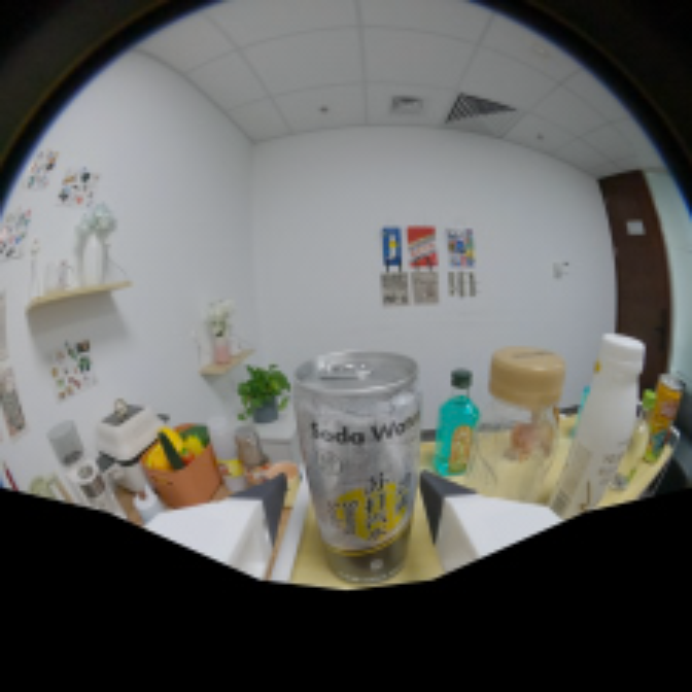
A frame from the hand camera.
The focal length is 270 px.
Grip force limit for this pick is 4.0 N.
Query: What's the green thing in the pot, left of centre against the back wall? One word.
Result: Plant
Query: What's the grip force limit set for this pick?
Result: 4.0 N
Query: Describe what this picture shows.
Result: A fisheye gripper view of a clear soda water can between two white jaws, with bottles and a jar to the right, a plant and a basket of produce to the left, and posters on white walls behind.
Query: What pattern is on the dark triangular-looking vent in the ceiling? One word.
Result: Stripes
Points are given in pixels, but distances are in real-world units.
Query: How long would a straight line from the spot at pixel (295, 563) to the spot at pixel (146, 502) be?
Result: Around 0.53 m, point to point.
